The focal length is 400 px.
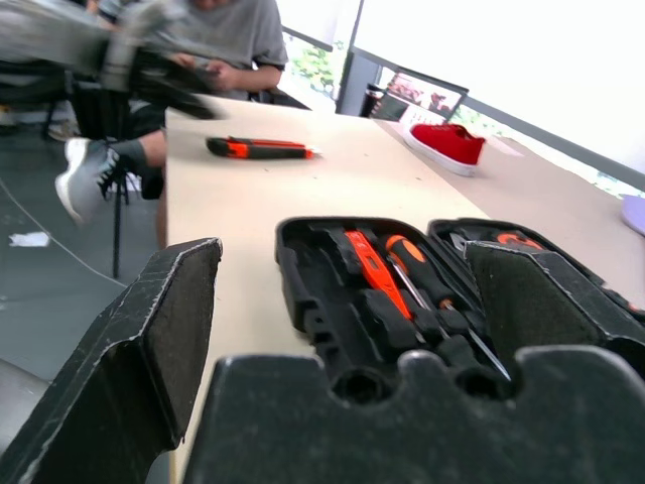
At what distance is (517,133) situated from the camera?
95.8 centimetres

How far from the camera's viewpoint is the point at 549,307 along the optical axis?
6.9cm

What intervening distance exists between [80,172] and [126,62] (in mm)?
601

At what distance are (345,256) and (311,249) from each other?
0.034 metres

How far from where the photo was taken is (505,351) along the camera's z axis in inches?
3.35

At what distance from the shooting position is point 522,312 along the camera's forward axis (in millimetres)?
78

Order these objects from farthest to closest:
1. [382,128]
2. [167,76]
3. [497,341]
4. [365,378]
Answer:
[382,128] → [167,76] → [497,341] → [365,378]

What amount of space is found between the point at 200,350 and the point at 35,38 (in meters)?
0.416

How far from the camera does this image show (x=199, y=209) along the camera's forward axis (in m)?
0.367

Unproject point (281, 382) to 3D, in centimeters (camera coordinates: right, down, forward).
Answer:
(-0.4, 1.7, 4.8)

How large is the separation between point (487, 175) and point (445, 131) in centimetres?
10.4

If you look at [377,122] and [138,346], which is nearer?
[138,346]

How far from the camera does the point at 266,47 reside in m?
1.435

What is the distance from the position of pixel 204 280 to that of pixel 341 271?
0.757 ft

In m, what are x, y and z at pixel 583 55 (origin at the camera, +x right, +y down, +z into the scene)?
(0.561, -0.389, 0.833)

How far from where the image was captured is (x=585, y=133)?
831 millimetres

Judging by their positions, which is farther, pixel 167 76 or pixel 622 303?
pixel 167 76

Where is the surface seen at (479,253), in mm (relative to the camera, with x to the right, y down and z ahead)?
(39, 3, 97)

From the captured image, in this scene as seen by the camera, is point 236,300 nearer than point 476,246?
No

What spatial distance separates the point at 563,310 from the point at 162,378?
6.6 cm

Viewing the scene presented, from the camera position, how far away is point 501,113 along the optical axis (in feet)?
3.259

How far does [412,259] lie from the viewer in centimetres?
32.7

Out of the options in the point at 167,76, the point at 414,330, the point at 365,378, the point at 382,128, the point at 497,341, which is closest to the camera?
the point at 365,378
